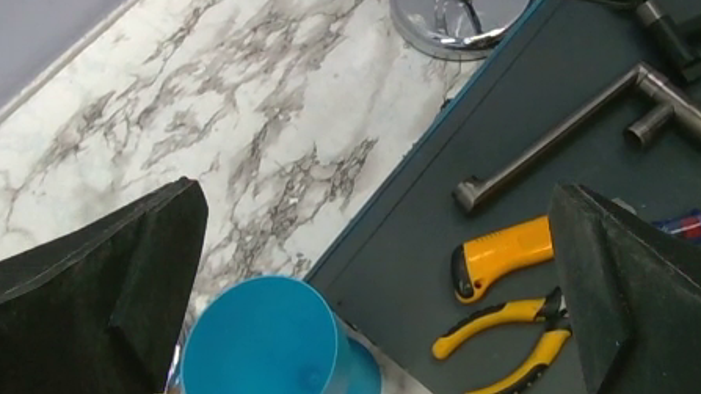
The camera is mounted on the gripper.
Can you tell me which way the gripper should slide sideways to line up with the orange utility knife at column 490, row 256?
Right
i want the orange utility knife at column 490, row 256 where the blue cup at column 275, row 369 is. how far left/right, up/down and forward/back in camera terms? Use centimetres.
14.2 cm left, 6.2 cm down, 4.3 cm back
